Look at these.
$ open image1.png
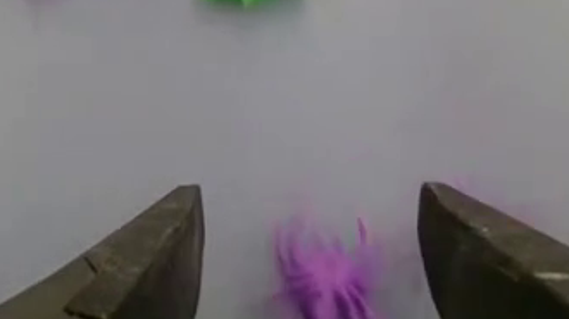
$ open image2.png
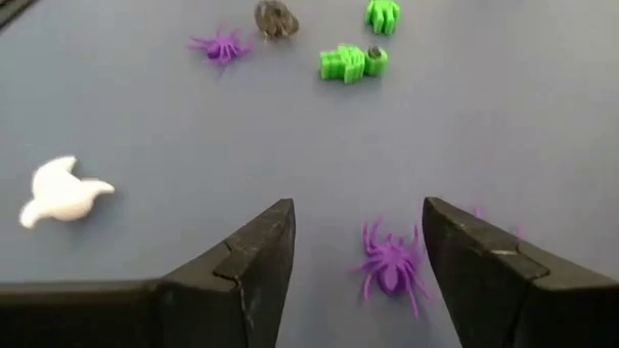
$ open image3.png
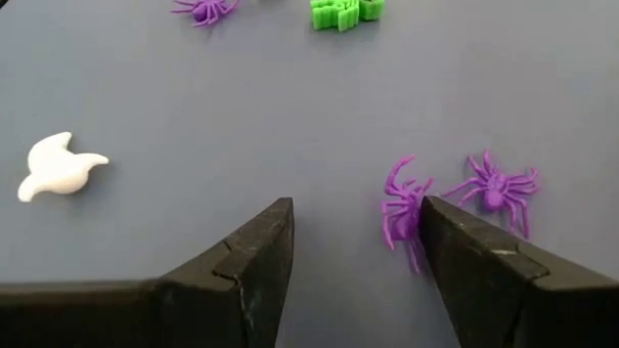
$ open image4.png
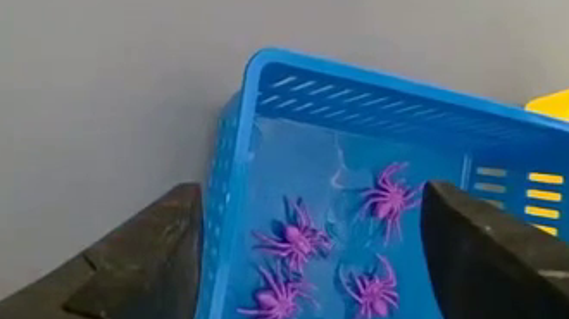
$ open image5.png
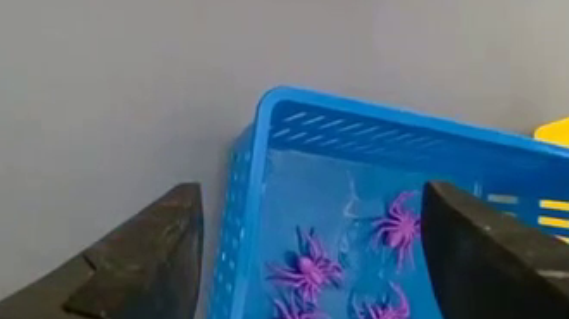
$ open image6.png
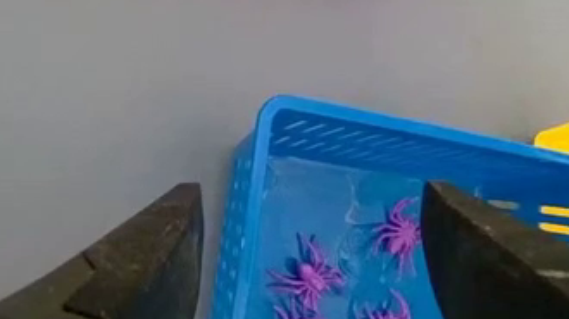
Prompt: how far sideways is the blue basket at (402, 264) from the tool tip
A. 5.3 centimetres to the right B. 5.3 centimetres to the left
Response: A

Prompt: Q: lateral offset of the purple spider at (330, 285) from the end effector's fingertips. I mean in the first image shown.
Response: 0.5 centimetres to the right

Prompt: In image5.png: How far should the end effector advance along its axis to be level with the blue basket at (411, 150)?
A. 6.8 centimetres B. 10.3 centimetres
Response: B

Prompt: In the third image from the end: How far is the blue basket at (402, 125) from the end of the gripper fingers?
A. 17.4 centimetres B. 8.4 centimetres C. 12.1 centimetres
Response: C

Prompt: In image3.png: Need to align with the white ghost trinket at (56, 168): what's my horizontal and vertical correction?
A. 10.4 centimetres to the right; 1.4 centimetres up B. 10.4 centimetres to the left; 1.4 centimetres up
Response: B

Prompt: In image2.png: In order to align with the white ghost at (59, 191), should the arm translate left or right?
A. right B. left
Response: B

